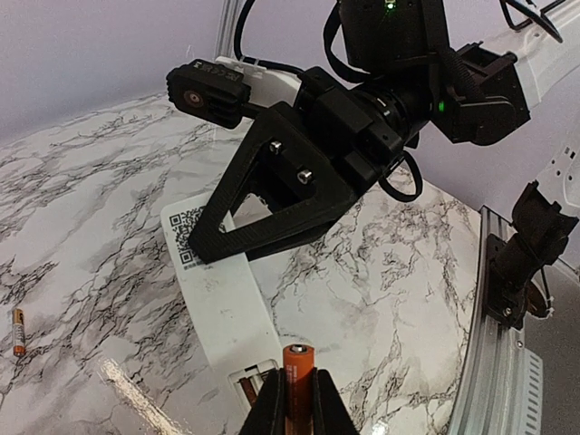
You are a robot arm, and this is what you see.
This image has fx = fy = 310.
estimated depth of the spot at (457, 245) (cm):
42.5
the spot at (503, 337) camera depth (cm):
30.2
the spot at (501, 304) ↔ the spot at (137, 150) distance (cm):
55.7
